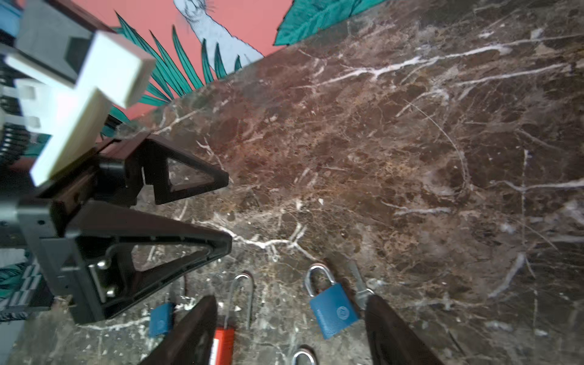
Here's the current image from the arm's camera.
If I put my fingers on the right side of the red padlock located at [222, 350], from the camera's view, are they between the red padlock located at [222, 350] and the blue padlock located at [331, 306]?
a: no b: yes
b
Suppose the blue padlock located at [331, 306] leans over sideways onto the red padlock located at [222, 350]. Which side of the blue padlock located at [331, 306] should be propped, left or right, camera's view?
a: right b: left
b
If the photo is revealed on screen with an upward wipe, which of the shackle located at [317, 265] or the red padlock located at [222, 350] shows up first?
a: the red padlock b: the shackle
a
